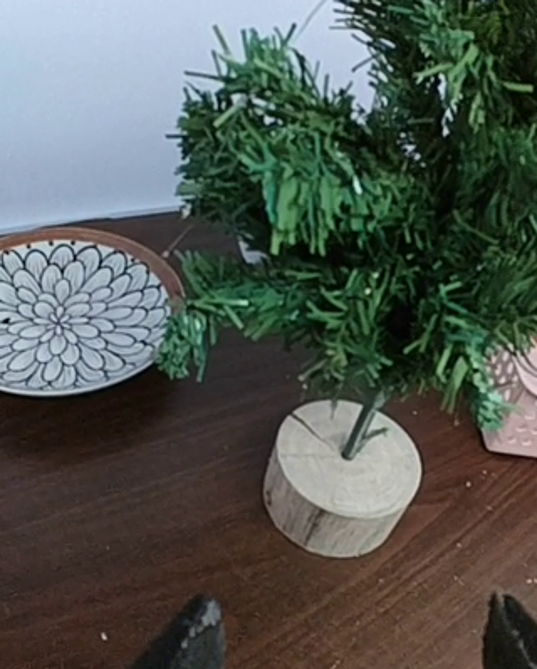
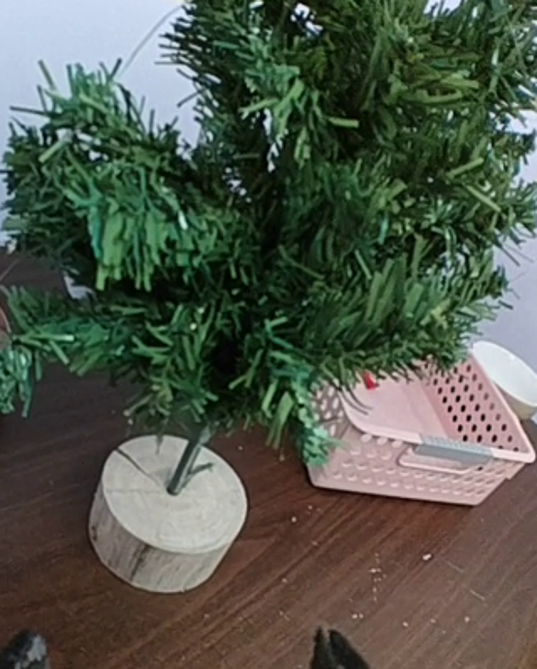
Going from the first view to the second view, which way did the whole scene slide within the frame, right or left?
left

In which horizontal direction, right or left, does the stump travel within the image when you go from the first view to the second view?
left

